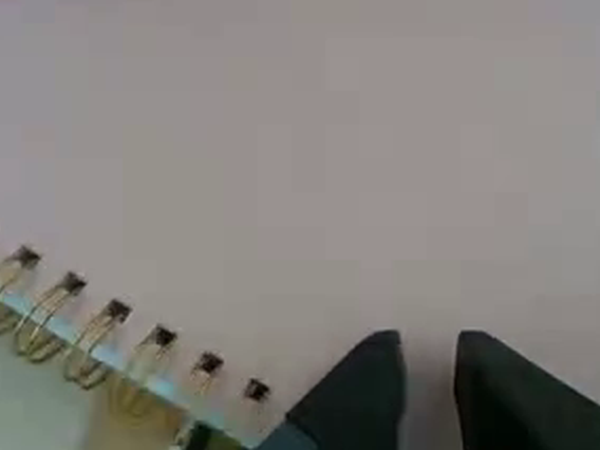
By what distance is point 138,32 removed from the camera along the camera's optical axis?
0.142 metres

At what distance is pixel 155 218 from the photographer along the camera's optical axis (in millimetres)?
125

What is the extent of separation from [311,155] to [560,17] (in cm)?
6.2

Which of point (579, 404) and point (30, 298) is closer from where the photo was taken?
point (579, 404)

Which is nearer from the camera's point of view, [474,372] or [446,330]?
[474,372]

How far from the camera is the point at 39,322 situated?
11.7 cm

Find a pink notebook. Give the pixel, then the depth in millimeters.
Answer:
(381, 132), 132 millimeters

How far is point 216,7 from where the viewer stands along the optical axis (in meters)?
0.145

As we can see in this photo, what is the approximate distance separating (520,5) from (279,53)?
5.2cm

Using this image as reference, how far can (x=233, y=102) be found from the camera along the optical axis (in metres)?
0.136

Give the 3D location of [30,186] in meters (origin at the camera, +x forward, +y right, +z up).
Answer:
(0.127, -0.047, 0.007)

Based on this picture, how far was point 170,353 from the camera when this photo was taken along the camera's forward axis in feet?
0.378

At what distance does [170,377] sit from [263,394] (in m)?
0.015

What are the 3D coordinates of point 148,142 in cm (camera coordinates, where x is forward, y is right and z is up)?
(13.2, -2.8, 1.5)

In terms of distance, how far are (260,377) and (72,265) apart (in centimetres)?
3.8

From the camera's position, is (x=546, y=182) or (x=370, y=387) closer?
(x=370, y=387)

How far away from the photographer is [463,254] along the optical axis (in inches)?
4.74

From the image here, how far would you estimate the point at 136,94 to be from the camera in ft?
0.448
